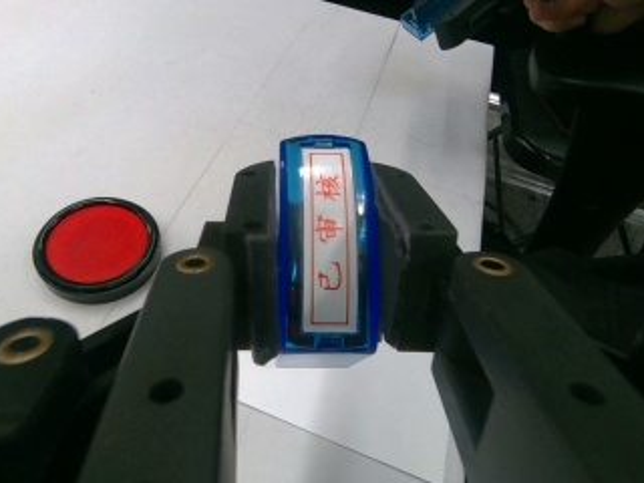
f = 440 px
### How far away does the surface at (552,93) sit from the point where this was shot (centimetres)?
34 cm

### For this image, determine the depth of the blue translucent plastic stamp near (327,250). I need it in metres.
0.10 m

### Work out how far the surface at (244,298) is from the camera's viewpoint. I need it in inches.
4 in

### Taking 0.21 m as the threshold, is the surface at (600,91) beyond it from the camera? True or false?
True

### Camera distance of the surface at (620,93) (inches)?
12 in

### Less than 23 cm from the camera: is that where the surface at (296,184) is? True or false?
True

